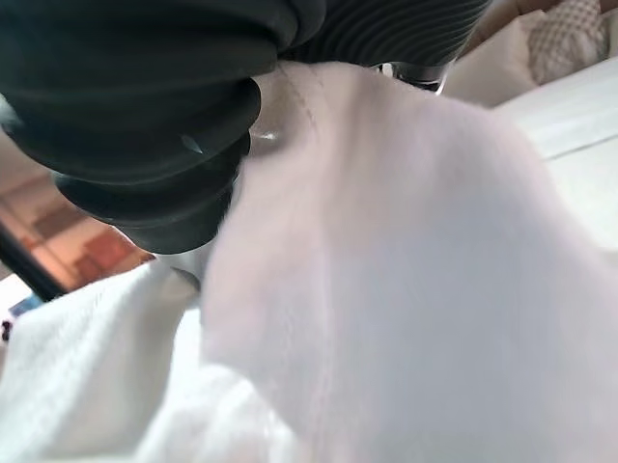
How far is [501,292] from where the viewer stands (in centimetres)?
6.3

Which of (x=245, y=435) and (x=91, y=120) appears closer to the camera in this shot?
(x=91, y=120)

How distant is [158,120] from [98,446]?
73 millimetres

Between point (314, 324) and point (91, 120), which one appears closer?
point (91, 120)

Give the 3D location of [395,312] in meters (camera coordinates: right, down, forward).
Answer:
(0.022, 0.015, 0.067)

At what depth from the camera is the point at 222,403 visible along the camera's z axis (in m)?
0.065

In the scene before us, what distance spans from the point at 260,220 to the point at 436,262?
0.039 m

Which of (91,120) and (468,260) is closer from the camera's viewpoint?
(91,120)

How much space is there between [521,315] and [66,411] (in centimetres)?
10.2

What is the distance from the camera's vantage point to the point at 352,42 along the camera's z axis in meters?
0.064

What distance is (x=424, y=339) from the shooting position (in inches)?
2.55

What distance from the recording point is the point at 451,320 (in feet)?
0.212

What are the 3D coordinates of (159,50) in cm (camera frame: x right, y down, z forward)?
(-1.6, -2.3, 3.7)

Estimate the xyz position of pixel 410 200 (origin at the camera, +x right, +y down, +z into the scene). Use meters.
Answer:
(0.026, -0.010, 0.068)

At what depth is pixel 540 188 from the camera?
0.063 metres

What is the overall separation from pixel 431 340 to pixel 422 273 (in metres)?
0.014

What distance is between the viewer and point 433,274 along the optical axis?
0.067m

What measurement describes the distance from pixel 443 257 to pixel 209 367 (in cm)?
5.7

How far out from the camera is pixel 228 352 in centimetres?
6.7

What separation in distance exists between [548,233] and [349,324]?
0.145ft

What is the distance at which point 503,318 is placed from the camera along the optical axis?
63mm
